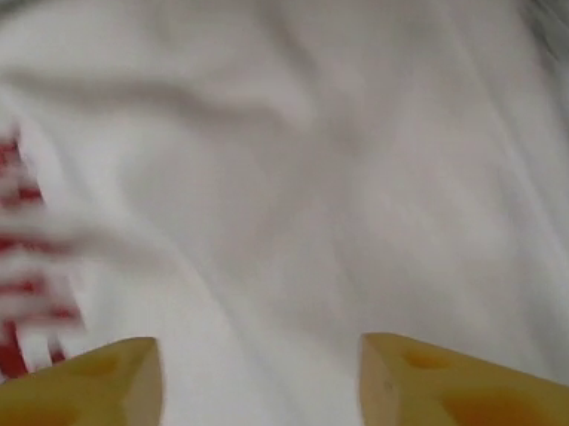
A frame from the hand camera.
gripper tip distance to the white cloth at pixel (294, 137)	10.9 centimeters
